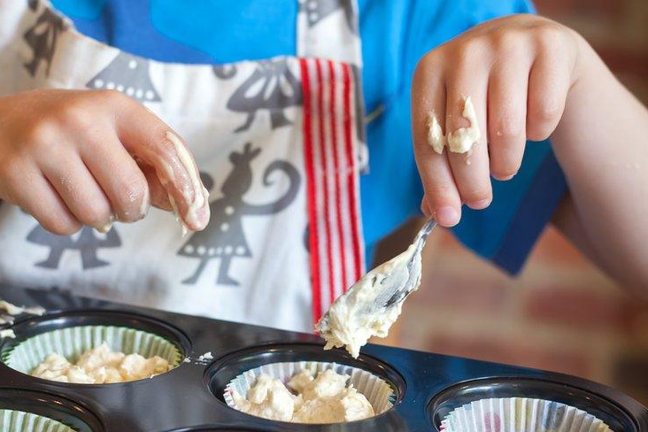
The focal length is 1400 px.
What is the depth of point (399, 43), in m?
0.677
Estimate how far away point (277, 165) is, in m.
0.650
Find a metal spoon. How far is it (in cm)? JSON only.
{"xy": [374, 299], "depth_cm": 51.9}
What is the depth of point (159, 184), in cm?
52.9
